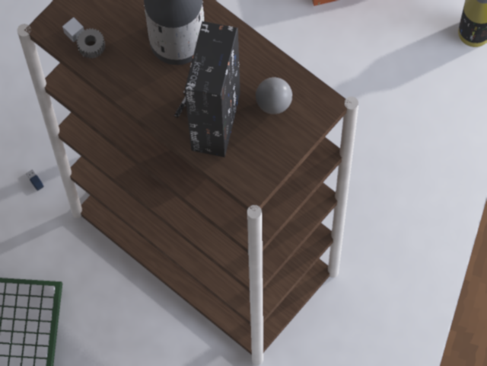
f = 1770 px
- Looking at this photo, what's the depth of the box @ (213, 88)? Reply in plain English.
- The box @ (213, 88) lies at roughly 1.9 meters from the camera.
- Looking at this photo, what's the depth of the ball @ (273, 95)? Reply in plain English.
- The ball @ (273, 95) lies at roughly 2.1 meters from the camera.
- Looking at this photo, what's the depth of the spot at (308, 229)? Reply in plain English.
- The spot at (308, 229) lies at roughly 2.4 meters from the camera.
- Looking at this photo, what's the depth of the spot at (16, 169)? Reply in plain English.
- The spot at (16, 169) lies at roughly 2.8 meters from the camera.
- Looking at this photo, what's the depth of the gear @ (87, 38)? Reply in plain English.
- The gear @ (87, 38) lies at roughly 2.1 meters from the camera.
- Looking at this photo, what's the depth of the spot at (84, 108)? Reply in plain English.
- The spot at (84, 108) lies at roughly 2.3 meters from the camera.
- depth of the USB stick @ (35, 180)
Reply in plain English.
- The camera is separated from the USB stick @ (35, 180) by 2.7 meters.
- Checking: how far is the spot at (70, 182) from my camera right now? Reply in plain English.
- The depth at the spot at (70, 182) is 2.6 meters.
